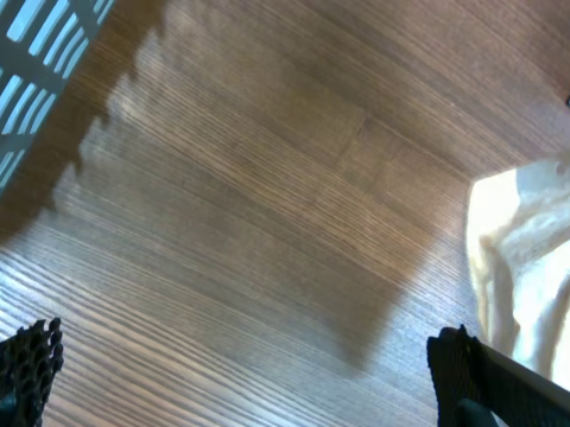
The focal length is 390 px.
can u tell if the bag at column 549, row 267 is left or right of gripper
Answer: Right
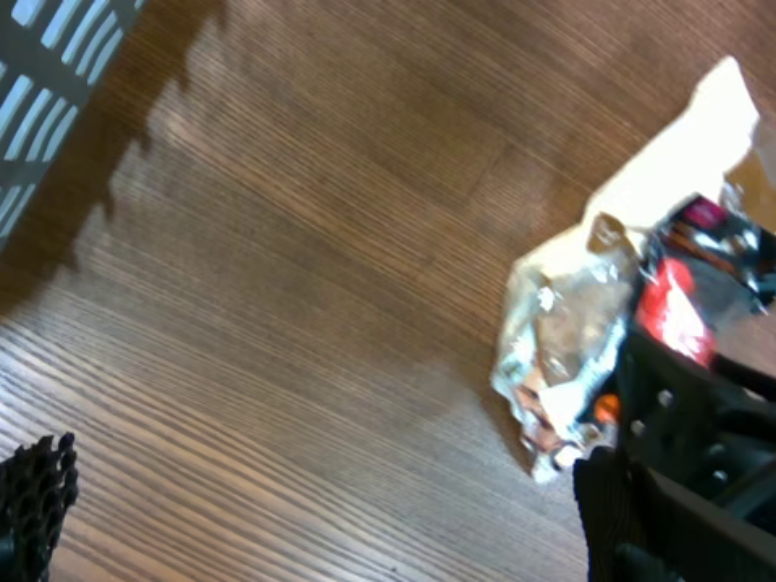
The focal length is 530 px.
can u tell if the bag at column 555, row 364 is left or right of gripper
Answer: Right
